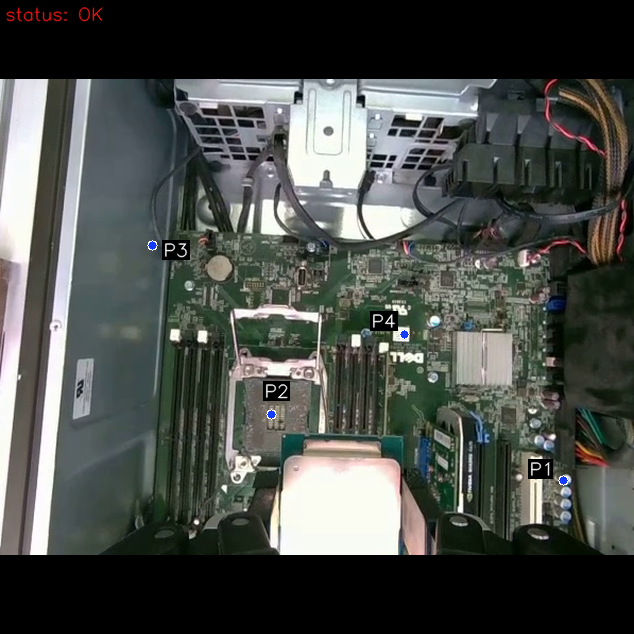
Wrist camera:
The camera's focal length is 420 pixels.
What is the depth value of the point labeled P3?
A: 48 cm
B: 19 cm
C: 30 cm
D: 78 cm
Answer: C
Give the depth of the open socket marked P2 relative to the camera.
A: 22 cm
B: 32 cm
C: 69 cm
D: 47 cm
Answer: B
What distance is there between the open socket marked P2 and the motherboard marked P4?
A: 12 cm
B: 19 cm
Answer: A
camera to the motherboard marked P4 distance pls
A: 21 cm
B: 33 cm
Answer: B
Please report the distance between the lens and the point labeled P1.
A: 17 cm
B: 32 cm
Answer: B
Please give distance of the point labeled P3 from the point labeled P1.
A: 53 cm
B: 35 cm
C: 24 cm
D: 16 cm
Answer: B
